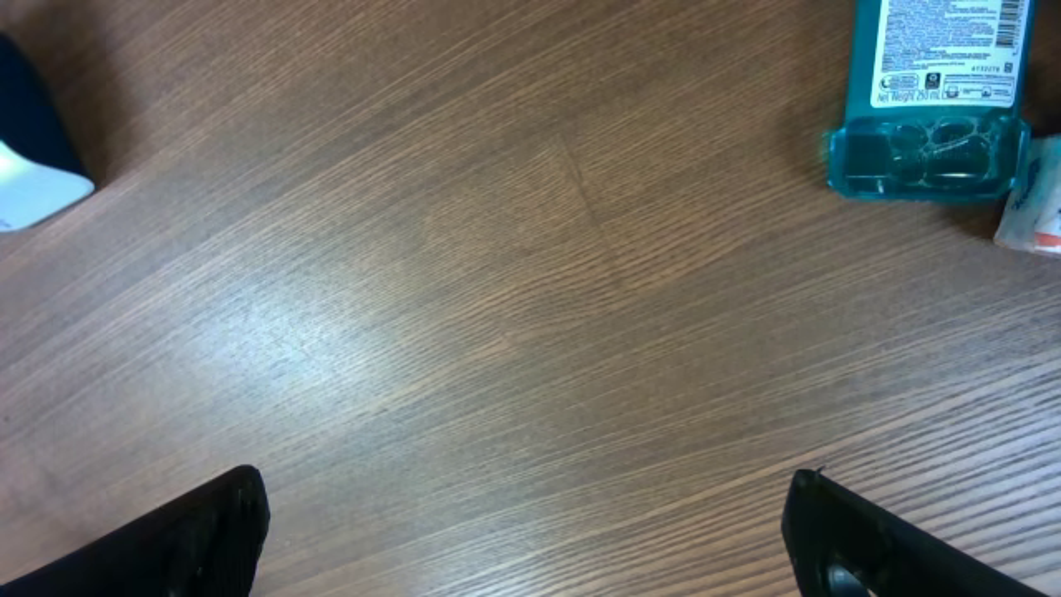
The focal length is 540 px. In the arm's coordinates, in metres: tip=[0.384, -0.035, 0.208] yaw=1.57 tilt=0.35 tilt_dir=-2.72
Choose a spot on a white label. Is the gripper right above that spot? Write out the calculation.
White label: pixel (949, 40)
Going straight down, the gripper lands at: (583, 316)
Gap right in the picture: about 0.159 m
Gap up in the picture: about 0.132 m
Picture right, in the arm's axes = (cos(yaw), sin(yaw)) = (cos(1.57), sin(1.57)) = (0.001, 1.000)
Picture up, in the arm's axes = (-sin(yaw), cos(yaw)) = (-1.000, 0.001)
Move = gap right * picture right + gap up * picture up = 0.159 * (0.001, 1.000) + 0.132 * (-1.000, 0.001) = (-0.132, 0.159) m
New position = tip + move = (0.384, -0.035) + (-0.132, 0.159) = (0.252, 0.124) m
Length of the move = sqrt((-0.132)^2 + 0.159^2) = 0.207 m
Lined up (within 0.02 m)? 0.207 >= 0.02, so no
